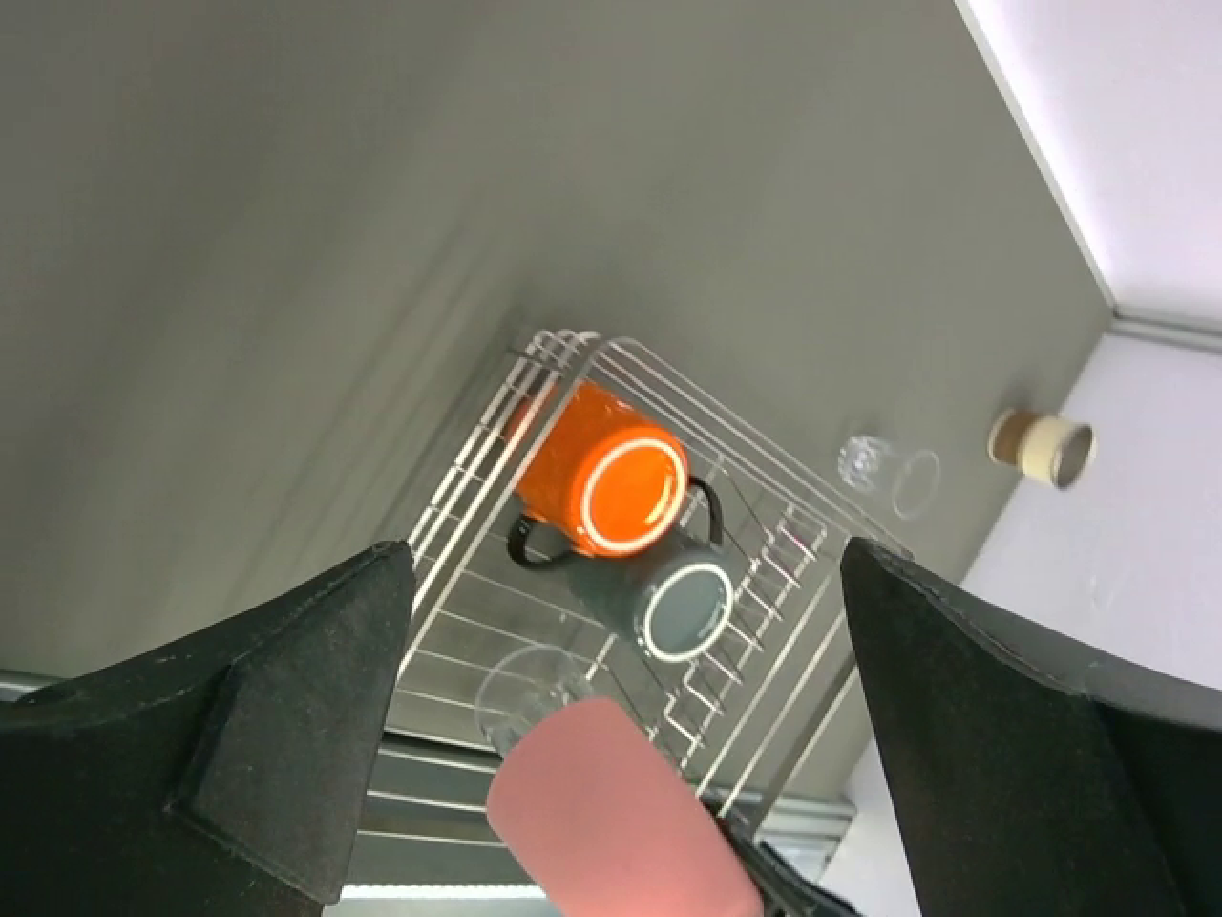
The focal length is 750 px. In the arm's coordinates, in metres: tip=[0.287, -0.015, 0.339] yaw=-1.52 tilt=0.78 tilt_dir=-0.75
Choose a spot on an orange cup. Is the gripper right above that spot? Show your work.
Orange cup: at (604, 478)
Where the gripper would land: (283, 324)
Gap right in the image ≈ 0.133 m
Gap up in the image ≈ -0.086 m
Image right, in the arm's axes = (cos(yaw), sin(yaw)) = (cos(-1.52), sin(-1.52)) = (0.051, -0.999)
Image up, in the arm's axes = (-sin(yaw), cos(yaw)) = (0.999, 0.051)
Move = gap right * image right + gap up * image up = 0.133 * (0.051, -0.999) + (-0.086) * (0.999, 0.051) = (-0.079, -0.137) m
Goal = tip + move = (0.287, -0.015) + (-0.079, -0.137) = (0.208, -0.152) m
Distance to move = sqrt((-0.079)^2 + (-0.137)^2) = 0.158 m
Lined up (within 0.02 m)? 0.158 >= 0.02, so no
